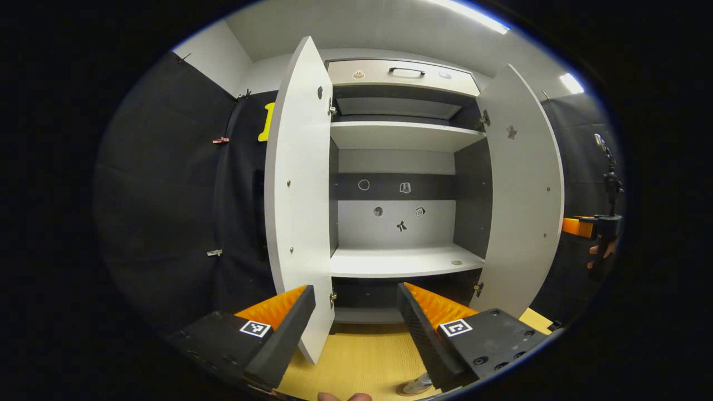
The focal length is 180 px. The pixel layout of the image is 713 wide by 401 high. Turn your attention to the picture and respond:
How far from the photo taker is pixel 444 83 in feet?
1.310

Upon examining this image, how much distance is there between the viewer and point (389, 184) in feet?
2.334

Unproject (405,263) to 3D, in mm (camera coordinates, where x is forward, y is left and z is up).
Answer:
(506, -153, -212)

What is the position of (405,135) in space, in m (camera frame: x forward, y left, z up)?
(0.529, -0.162, 0.251)

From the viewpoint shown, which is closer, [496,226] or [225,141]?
[496,226]

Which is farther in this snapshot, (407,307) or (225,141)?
(225,141)

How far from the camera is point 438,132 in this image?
0.475 metres

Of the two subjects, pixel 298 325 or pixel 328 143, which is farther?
pixel 328 143

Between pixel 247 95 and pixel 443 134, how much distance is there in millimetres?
1282

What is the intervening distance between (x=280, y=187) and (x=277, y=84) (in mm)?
1231

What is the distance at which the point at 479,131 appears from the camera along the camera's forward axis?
44.2 cm

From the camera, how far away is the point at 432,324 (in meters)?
0.072

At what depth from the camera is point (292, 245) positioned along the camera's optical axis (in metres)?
0.230

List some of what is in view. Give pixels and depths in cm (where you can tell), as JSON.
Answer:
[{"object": "tall white-and-grey cabinet", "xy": [401, 167], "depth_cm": 70.7}, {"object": "pale wooden counter", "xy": [362, 356]}, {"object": "small pale bottle", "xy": [415, 384]}]

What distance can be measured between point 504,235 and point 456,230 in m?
0.335

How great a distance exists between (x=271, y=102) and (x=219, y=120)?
369mm

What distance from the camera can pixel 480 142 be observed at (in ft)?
1.520

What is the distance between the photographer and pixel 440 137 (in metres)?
0.519
